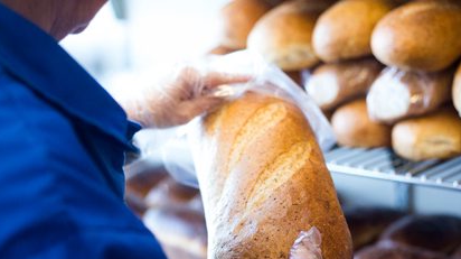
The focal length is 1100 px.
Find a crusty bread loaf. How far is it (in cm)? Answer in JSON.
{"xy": [264, 200], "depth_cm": 119.9}
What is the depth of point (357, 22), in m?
1.419
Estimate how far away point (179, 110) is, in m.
1.331
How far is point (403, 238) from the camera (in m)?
1.511
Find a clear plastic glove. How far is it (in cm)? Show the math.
Location: (182, 98)
Opposite edges: (128, 116), (248, 76)
Span in the image = sqrt((248 - 128)^2 + (116 - 76)^2) = 126 px
True span ≈ 15.4 cm
Distance = focal length * true span / span in the image = 1100 * 15.4 / 126 = 134.4 cm
